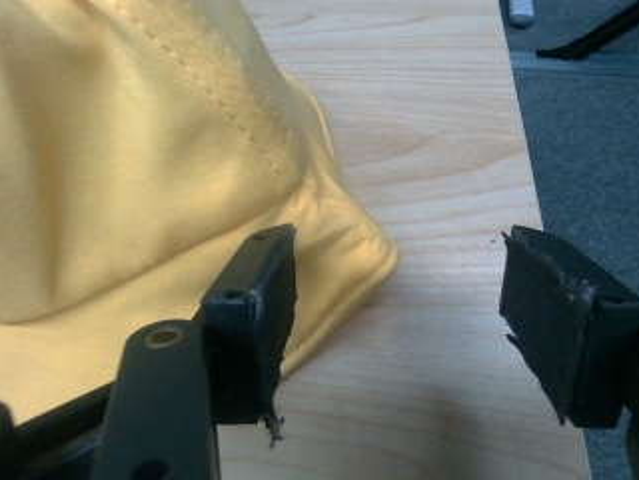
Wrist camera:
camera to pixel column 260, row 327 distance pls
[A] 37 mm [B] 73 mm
B
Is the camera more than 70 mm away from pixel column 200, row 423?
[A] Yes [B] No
B
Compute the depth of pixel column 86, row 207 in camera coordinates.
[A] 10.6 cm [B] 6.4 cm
A
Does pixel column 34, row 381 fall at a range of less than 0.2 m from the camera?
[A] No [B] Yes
B
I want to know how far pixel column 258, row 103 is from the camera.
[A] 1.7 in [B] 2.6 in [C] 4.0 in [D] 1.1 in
C
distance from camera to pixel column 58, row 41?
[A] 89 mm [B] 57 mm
A
